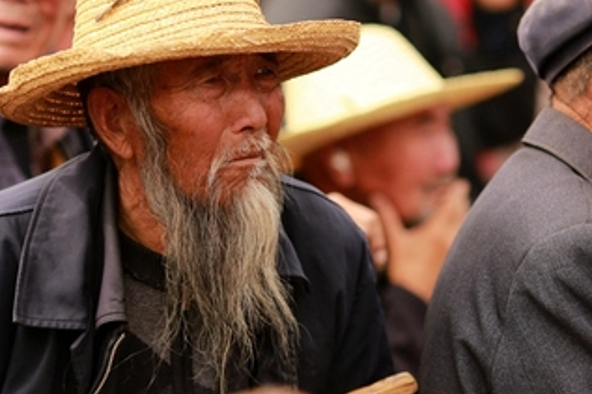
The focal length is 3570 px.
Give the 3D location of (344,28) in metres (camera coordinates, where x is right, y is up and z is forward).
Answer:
(0.11, 0.39, 8.22)

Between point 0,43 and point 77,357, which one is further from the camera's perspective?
point 0,43

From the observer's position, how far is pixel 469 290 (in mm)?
8106

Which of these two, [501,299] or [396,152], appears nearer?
[501,299]

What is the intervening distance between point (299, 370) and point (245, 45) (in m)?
0.89

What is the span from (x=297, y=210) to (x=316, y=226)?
61 millimetres

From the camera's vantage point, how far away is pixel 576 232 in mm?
7739

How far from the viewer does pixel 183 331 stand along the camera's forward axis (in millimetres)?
8037

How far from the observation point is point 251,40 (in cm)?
773

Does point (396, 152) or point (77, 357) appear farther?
point (396, 152)

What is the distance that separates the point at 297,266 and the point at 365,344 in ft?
1.33

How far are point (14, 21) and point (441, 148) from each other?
1.53 m

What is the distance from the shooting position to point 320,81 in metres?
10.8

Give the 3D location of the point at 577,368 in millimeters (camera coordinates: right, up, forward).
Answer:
(595, -363, 7561)

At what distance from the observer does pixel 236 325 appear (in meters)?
8.01

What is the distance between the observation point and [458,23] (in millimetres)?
16248

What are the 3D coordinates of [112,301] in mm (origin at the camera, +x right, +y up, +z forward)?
(-398, -227, 7768)

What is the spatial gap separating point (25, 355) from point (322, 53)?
1064 millimetres

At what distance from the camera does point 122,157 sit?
8238mm

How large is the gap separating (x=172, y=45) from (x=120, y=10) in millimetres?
347

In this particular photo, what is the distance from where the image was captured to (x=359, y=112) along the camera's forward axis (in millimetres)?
10540
